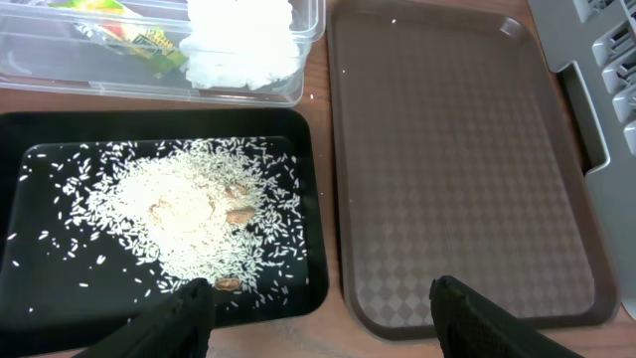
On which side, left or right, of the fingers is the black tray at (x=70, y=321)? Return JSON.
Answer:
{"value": "left"}
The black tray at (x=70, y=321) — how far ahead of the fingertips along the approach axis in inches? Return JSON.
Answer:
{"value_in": 4.1}
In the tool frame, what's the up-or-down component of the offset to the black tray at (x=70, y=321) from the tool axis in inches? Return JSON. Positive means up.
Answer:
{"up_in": -5.4}
